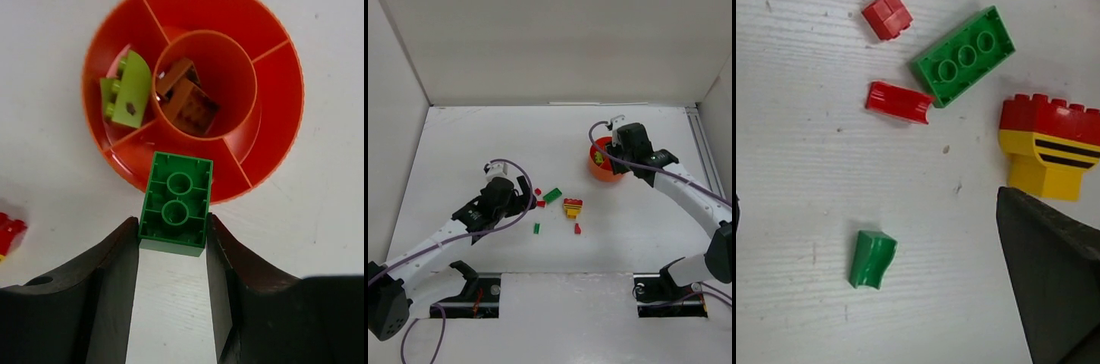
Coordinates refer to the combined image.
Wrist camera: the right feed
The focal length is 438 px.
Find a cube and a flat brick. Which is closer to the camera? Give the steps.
Cube: pixel (886, 14), depth ≈ 23.1 cm
Flat brick: pixel (964, 56), depth ≈ 25.9 cm
Depths: 23.1 < 25.9
Closer to the camera: cube
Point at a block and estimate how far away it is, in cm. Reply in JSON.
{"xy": [1053, 144], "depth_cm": 26.6}
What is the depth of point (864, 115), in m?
0.25
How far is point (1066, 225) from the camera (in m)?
0.10
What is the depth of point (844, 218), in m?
0.25
